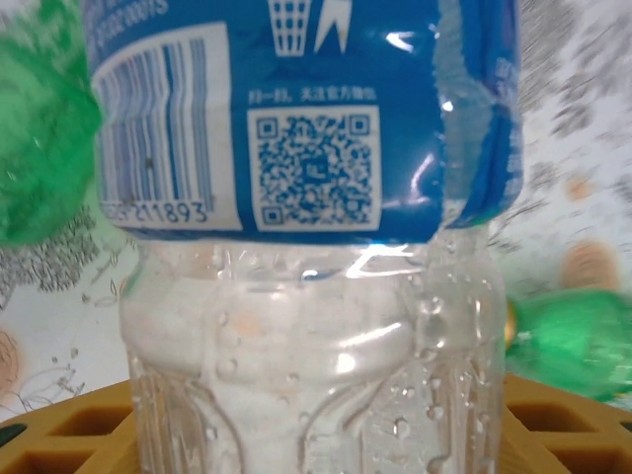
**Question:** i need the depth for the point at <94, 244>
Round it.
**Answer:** 19 centimeters

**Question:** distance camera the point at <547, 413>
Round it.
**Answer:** 7 centimeters

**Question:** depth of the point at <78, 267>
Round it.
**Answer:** 19 centimeters

